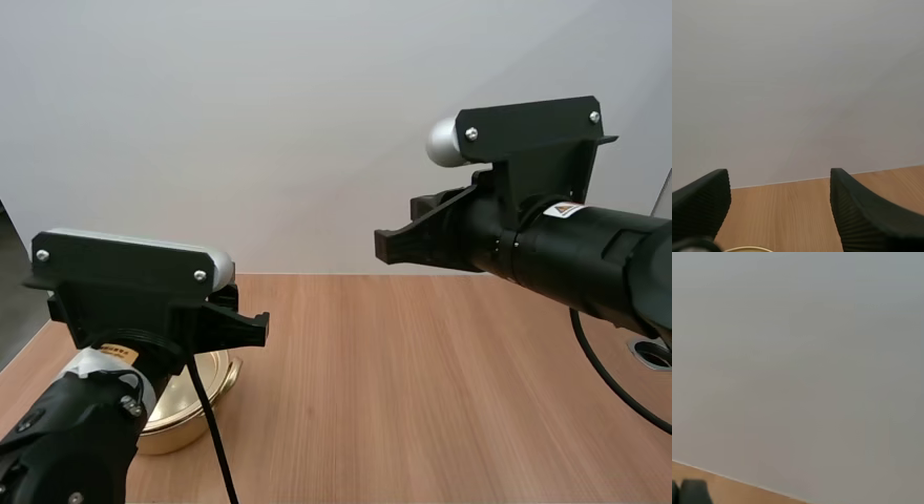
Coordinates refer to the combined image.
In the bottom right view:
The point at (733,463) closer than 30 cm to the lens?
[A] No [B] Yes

A

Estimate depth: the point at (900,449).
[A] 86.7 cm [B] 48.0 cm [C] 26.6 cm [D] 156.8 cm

B

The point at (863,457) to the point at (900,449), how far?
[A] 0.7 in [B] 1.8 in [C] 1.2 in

B

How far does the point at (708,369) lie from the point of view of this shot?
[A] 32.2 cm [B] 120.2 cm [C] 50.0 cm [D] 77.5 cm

C

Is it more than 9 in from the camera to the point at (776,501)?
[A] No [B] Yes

B

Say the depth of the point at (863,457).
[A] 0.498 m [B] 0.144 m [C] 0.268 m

A

